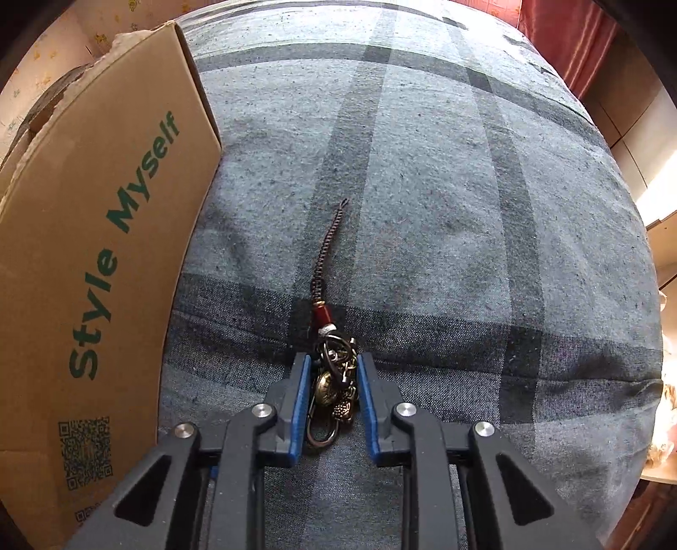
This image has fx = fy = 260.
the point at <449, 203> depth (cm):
13.6
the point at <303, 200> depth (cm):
13.9
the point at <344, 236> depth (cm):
13.2
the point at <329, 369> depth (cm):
11.2
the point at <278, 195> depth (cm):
14.0
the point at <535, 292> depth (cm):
11.9
